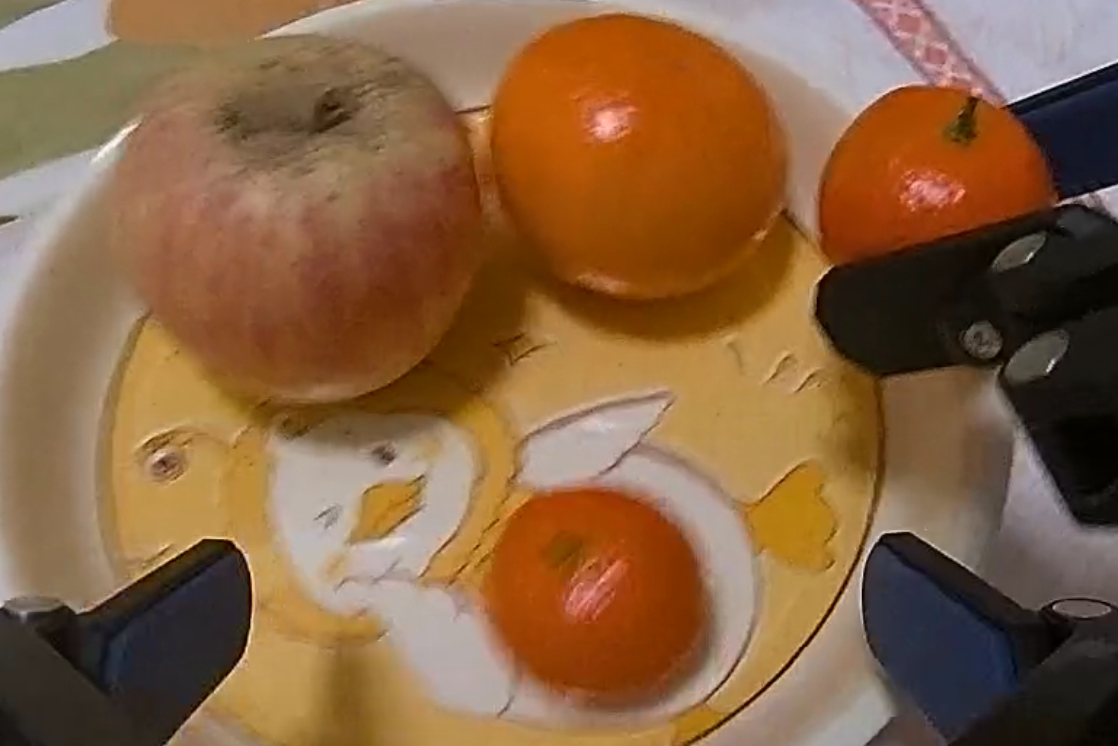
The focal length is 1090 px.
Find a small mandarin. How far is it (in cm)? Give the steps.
Location: (596, 583)
Endpoints: (487, 561), (708, 631)
Size in the image = sqrt((708 - 487)**2 + (631 - 561)**2) = 232 px
Real size ~ 3.8 cm
Depth = focal length * real size / size in the image = 1090 * 3.8 / 232 = 17.9 cm
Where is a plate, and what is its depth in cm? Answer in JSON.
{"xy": [53, 315], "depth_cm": 21.2}
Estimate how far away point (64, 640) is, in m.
0.108
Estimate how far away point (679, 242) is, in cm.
20.4
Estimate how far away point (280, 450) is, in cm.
21.4
